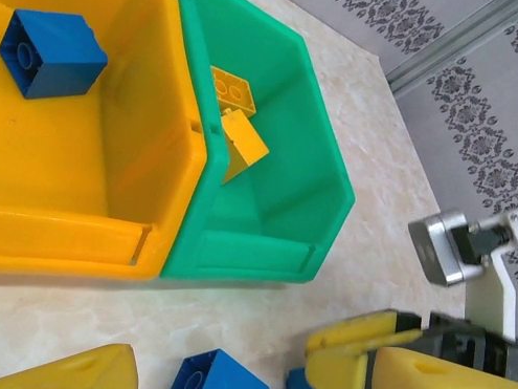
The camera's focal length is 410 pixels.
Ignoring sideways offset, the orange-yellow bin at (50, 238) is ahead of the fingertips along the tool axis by 2.8 in.
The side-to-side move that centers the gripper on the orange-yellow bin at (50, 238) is 3.2 in left.
